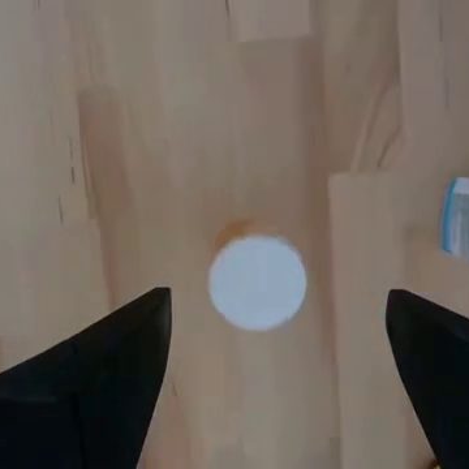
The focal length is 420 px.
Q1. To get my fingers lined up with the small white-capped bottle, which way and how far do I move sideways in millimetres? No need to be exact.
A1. Best guess: 6mm left.

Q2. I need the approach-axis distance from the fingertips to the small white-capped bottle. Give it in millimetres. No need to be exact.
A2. Around 80mm forward.

